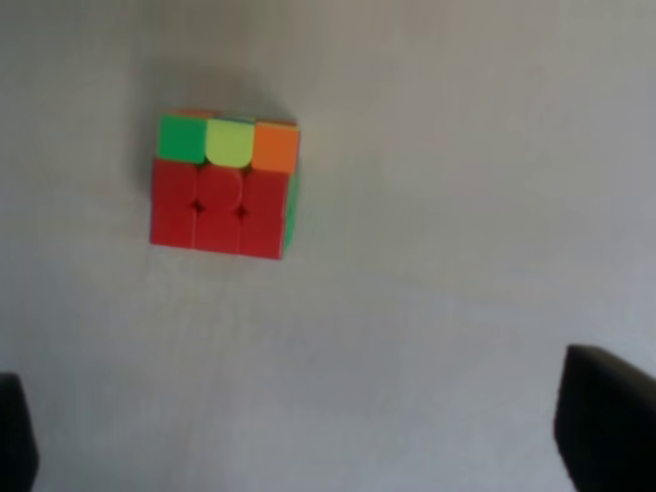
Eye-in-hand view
Prompt: Find the distance between the surface at (607, 22) and the camera.
Response: Around 30.3 cm

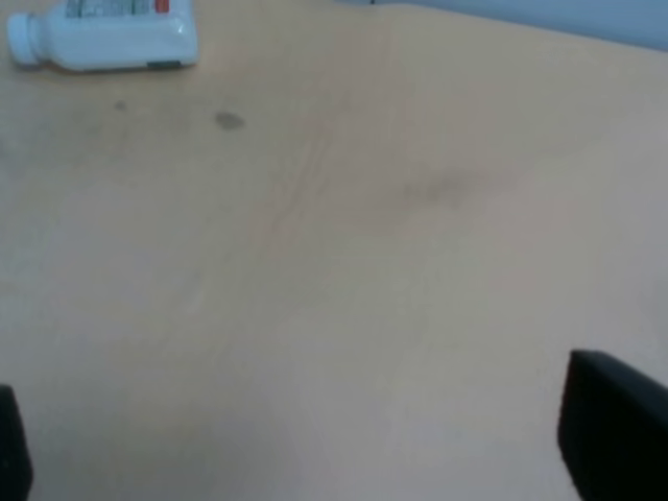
Prompt: Find the distance between the surface at (73, 121) and the camera.
Response: Around 50.4 cm

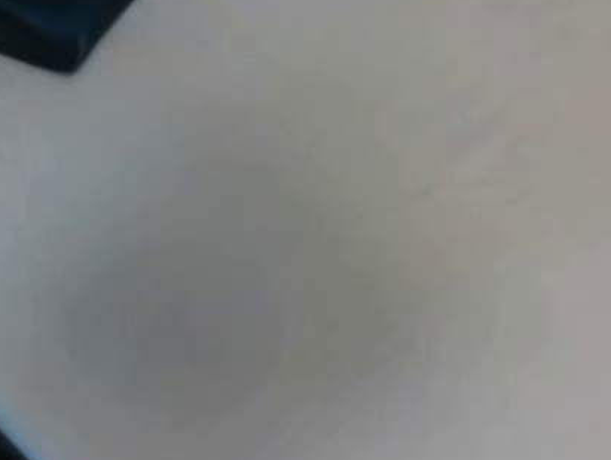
Prompt: Find the distance between the surface at (451, 183) and the camera.
Response: Around 39.6 cm

